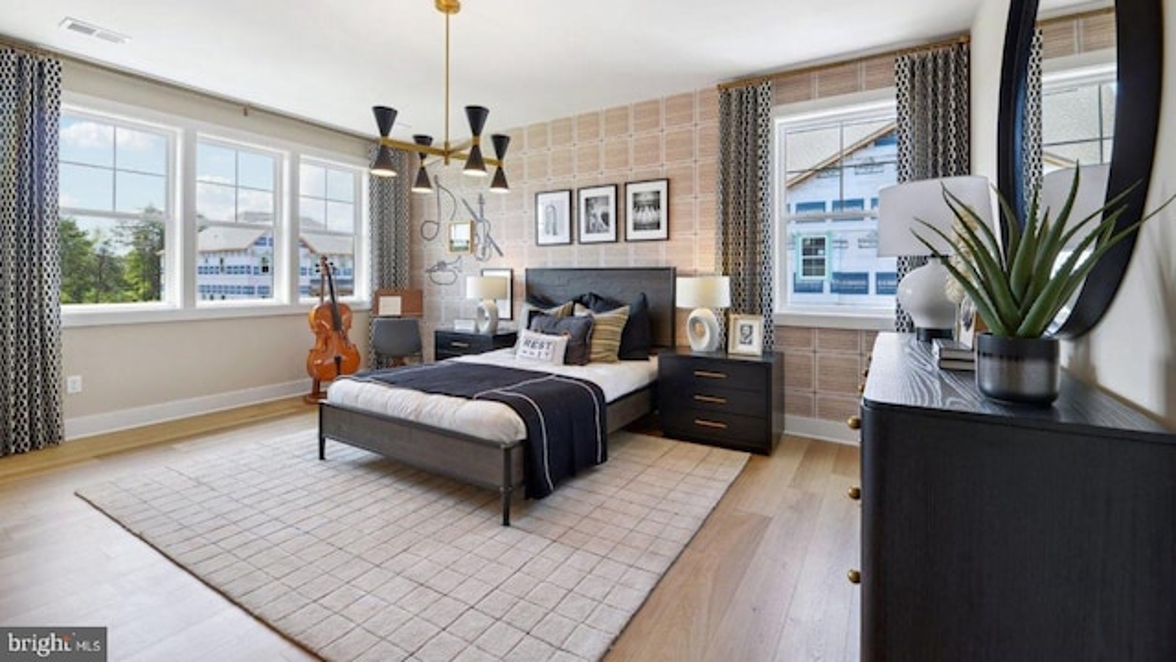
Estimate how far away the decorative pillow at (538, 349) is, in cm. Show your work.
Edges: (515, 344), (566, 351)
True size ≈ 38.1 cm
Apparent size = √((566 − 515)² + (351 − 344)²) = 51 px
Focal length ≈ 520 px
Distance = focal length × true size ÷ apparent size = 520 × 38.1 ÷ 51 = 388.5 cm
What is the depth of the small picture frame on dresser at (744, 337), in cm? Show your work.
Edges: (746, 314), (746, 355)
True size ≈ 30.2 cm
Apparent size = 355 − 314 = 41 px
Distance = focal length × true size ÷ apparent size = 520 × 30.2 ÷ 41 = 383.0 cm
